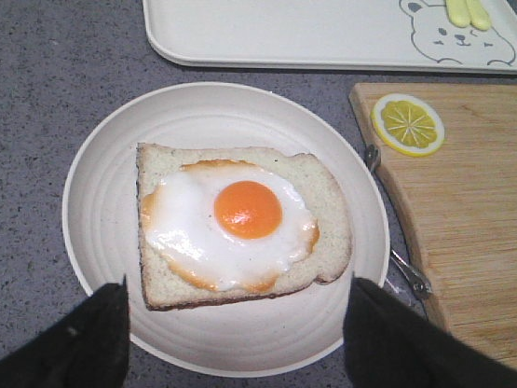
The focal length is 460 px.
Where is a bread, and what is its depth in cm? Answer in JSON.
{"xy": [165, 291], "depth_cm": 25.3}
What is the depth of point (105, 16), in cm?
37.9
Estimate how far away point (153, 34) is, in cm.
36.6
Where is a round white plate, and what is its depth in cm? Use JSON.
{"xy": [263, 338], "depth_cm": 26.2}
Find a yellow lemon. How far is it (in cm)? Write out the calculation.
Pixel: (405, 121)
Edge pixels: (374, 107), (443, 142)
Size in the image = √((443 − 374)² + (142 − 107)²) = 77 px
Physical size ≈ 5.9 cm
Depth = focal length × physical size ÷ size in the image = 460 × 5.9 ÷ 77 = 35.2 cm
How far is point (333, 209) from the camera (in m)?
0.302
